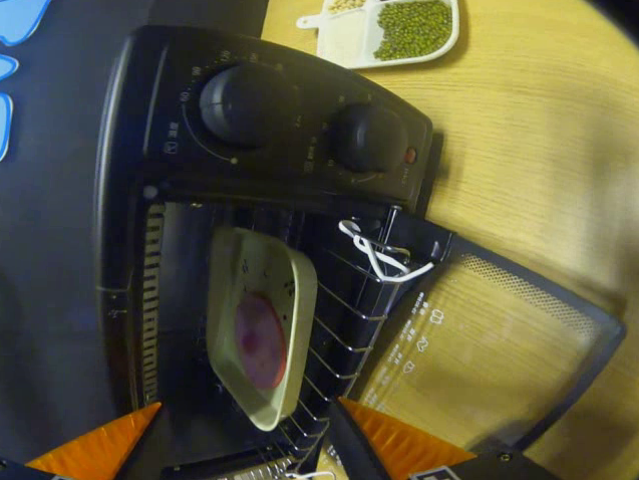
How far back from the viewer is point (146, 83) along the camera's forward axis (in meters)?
0.089

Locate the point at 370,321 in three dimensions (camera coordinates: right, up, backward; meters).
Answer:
(0.028, -0.047, -0.163)

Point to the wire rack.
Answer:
[335, 346]

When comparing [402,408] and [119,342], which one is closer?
[119,342]

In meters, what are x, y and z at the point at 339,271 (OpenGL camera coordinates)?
(0.012, -0.020, -0.180)

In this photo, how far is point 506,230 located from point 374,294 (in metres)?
0.091

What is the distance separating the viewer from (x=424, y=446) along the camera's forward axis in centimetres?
9.1

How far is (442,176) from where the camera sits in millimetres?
200

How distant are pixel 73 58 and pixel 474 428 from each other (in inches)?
22.61

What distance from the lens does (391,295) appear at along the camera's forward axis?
159 millimetres

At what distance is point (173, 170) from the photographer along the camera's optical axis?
10.7 cm

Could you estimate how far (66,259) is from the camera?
34.3 cm

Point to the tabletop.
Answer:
(560, 207)

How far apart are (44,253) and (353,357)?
1.375 feet

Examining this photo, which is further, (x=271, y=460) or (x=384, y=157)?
(x=271, y=460)

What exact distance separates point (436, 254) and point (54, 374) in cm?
60.3

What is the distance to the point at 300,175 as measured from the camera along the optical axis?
0.457 ft

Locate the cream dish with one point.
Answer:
[262, 335]

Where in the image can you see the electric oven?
[260,238]

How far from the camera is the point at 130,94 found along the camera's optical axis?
8.7cm

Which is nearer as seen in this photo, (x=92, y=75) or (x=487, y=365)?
(x=487, y=365)
